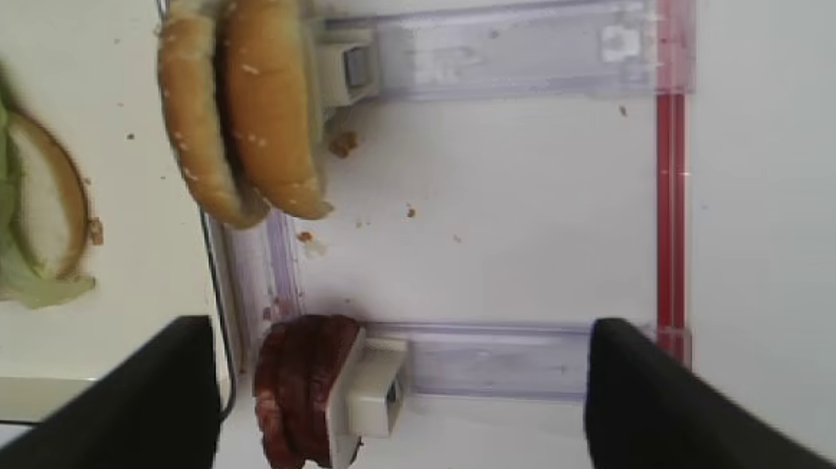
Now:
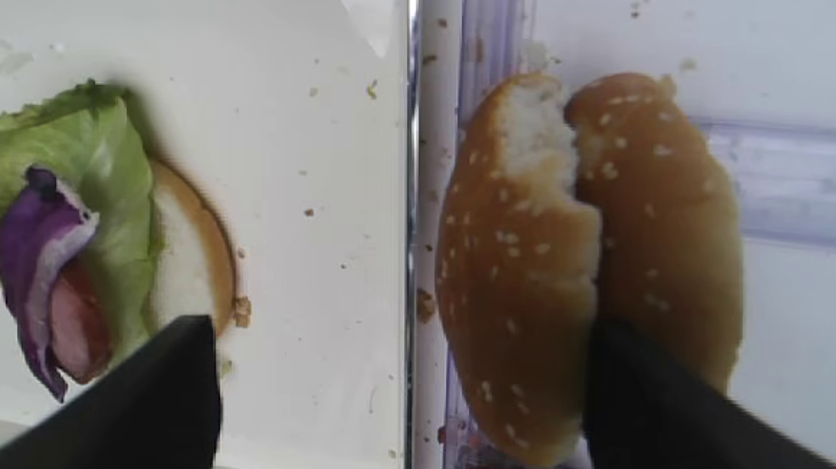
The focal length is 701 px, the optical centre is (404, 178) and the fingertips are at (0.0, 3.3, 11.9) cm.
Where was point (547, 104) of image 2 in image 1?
out of view
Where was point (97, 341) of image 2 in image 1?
out of view
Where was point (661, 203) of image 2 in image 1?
[249, 10]
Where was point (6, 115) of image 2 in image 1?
out of view
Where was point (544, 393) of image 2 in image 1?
[192, 131]
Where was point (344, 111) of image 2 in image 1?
[140, 51]
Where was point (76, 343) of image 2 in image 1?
out of view
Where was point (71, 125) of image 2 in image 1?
out of view
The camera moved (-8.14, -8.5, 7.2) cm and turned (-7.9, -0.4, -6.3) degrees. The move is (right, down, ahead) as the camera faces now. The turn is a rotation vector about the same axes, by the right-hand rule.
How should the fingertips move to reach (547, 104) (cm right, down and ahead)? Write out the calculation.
In image 1: out of view, so can't triangulate
Depth by eye: about 15.1 cm
Right of the camera = (x - centre x) * depth / focal length = (547 - 404) * 15.1 / 701 = 3.1 cm
Down from the camera = (y - centre y) * depth / focal length = (104 - 178) * 15.1 / 701 = -1.6 cm
Offset = (right, down, depth) - fingertips = (3.1, -1.6, 15.1) - (0.0, 3.3, 11.9) = (3.1, -4.9, 3.2) cm
Between the fingers? no
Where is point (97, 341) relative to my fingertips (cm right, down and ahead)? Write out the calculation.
In image 1: out of view, so can't triangulate
Depth by eye: about 21.7 cm
Right of the camera = (x - centre x) * depth / focal length = (97 - 404) * 21.7 / 701 = -9.5 cm
Down from the camera = (y - centre y) * depth / focal length = (341 - 178) * 21.7 / 701 = 5.0 cm
Offset = (right, down, depth) - fingertips = (-9.5, 5.0, 21.7) - (0.0, 3.3, 11.9) = (-9.5, 1.7, 9.8) cm
Between the fingers? no
